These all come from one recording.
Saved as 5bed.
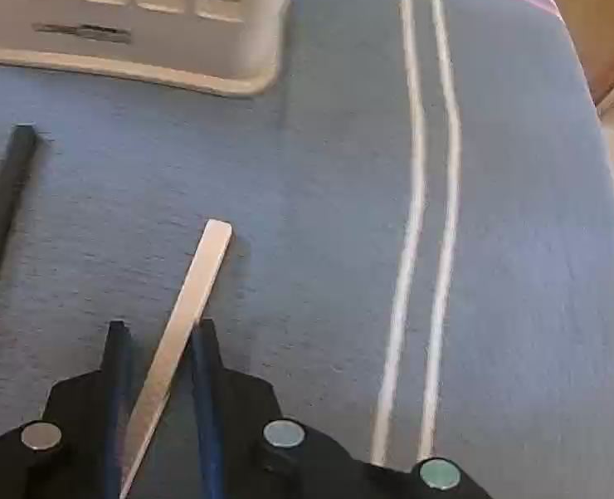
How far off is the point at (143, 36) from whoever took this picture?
14.3 centimetres
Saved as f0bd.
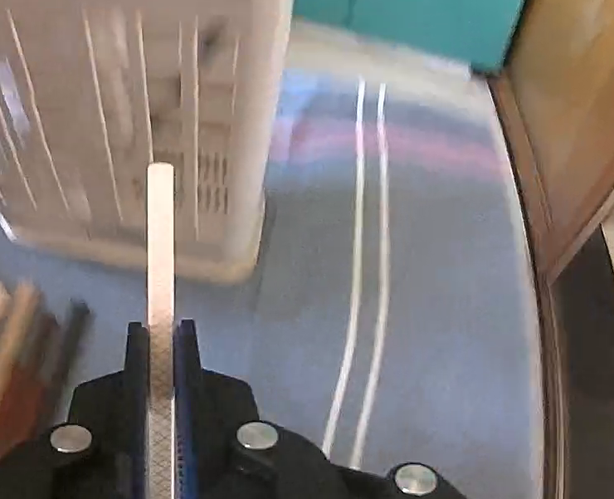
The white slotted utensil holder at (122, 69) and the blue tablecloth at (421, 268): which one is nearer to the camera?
the white slotted utensil holder
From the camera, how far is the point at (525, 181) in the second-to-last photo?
17.1 centimetres
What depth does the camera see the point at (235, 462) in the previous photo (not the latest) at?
8.0 centimetres
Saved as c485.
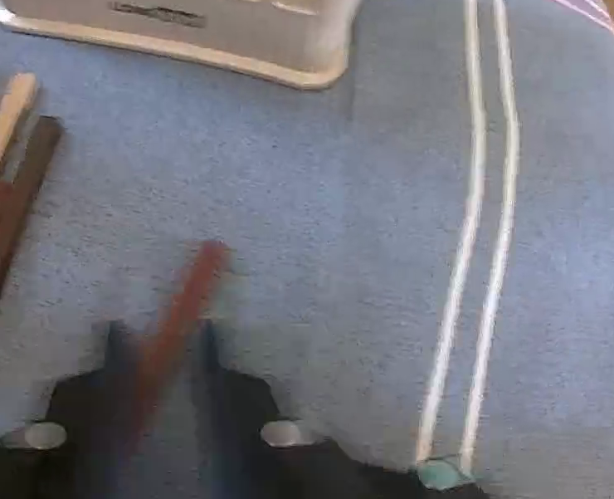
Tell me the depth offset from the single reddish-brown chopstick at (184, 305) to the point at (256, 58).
3.3 centimetres
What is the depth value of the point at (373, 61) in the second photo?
123.1 centimetres
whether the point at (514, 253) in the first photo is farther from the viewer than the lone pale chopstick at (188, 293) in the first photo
yes
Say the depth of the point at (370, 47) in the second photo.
126.1 centimetres
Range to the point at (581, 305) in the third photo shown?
15.4 centimetres
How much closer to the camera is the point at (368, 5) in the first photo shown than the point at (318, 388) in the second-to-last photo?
2.9 centimetres
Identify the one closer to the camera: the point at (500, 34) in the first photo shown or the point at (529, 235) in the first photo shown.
the point at (529, 235) in the first photo shown
